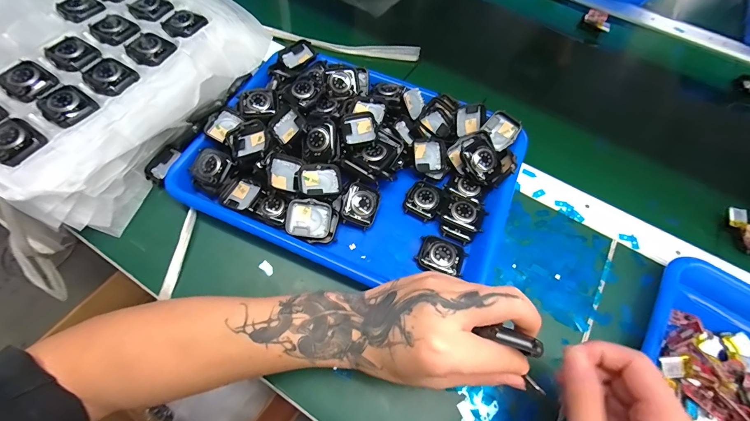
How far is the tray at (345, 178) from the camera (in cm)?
35.8
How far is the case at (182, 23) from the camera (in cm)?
36.4
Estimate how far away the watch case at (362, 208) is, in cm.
33.7
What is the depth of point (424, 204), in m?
0.35
